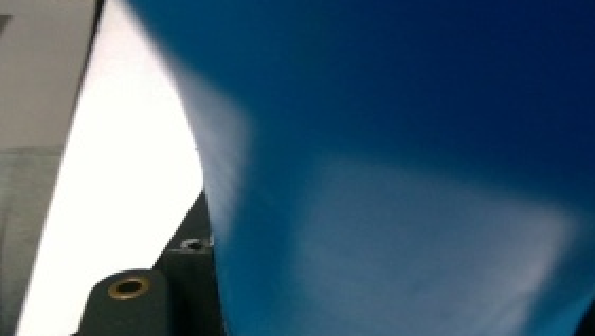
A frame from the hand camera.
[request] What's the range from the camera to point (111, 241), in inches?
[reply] 9.6 in from the camera.
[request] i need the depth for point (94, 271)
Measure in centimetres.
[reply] Close to 23.0 cm.
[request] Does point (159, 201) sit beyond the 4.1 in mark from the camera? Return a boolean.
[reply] True
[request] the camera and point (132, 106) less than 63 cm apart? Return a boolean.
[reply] True
